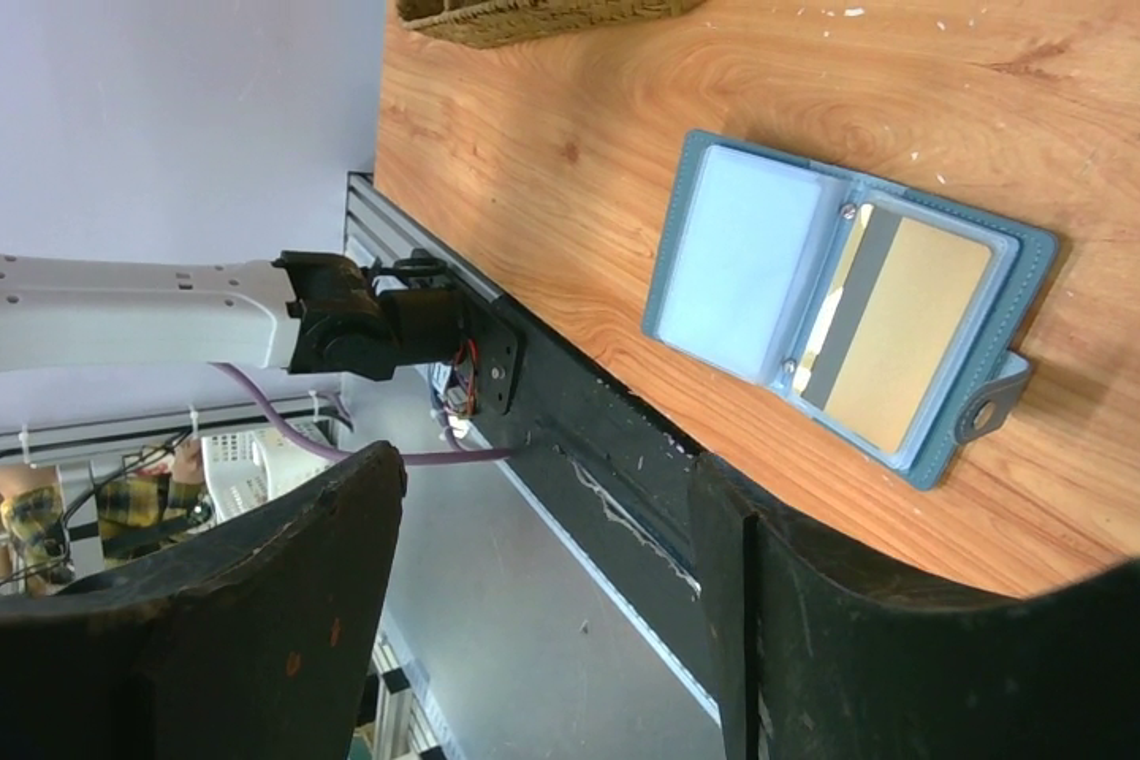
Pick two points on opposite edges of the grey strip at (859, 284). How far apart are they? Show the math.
Real size: about 8.3 cm
Edge pixels: (812, 403), (888, 212)
Size in pixels = sqrt((888 - 812)^2 + (403 - 212)^2) = 206 px
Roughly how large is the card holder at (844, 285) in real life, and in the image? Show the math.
Real size: about 16.1 cm
Edge pixels: (657, 257), (1027, 373)
Size in pixels = sqrt((1027 - 657)^2 + (373 - 257)^2) = 388 px
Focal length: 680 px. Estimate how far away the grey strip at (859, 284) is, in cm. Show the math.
Distance from the camera = focal length * real size / size in pixels = 680 * 8.3 / 206 = 27.4 cm
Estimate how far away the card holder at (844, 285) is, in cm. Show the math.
Distance from the camera = focal length * real size / size in pixels = 680 * 16.1 / 388 = 28.2 cm
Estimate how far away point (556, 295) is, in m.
0.465
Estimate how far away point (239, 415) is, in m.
0.830
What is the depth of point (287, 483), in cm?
89.0
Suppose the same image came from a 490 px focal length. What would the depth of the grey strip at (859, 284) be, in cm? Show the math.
Distance from the camera = focal length * real size / size in pixels = 490 * 8.3 / 206 = 19.7 cm
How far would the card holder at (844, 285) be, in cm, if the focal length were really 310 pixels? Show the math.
Distance from the camera = focal length * real size / size in pixels = 310 * 16.1 / 388 = 12.9 cm
